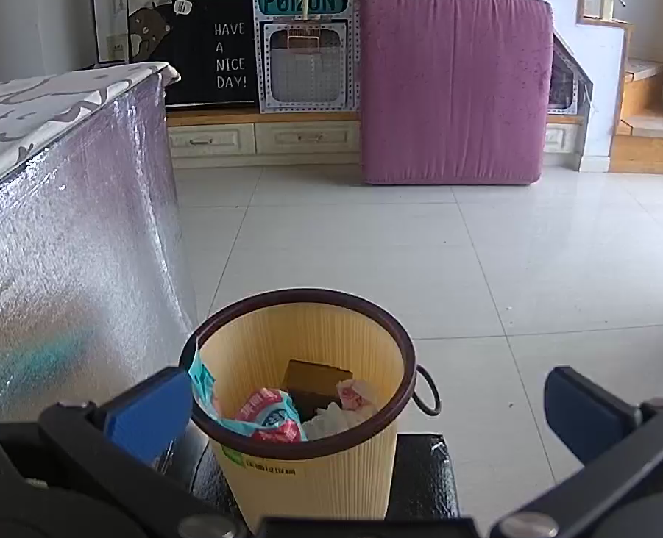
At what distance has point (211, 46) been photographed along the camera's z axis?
7.154 ft

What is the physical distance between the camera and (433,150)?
80.78 inches

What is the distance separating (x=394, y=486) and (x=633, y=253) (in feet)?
4.63

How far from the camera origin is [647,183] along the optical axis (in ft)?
7.11

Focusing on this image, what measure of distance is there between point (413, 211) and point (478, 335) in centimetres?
72.0

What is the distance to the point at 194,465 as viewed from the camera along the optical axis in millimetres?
771

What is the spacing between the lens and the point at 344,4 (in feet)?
6.51

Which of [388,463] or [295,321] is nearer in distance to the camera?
[388,463]

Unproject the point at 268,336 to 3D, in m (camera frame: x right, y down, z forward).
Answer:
(-0.077, 0.083, 0.666)

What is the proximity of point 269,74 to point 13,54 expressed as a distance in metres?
1.27

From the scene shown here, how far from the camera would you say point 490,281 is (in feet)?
5.21

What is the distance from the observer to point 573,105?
7.056ft

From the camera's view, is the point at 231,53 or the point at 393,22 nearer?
the point at 393,22

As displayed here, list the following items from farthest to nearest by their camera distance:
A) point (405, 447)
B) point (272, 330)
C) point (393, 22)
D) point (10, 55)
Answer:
point (10, 55) > point (393, 22) > point (405, 447) > point (272, 330)

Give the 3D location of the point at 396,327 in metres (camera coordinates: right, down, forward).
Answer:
(0.071, 0.064, 0.595)

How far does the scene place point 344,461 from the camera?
0.48 m

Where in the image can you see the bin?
(305, 422)

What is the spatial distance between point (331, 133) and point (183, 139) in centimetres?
66.0
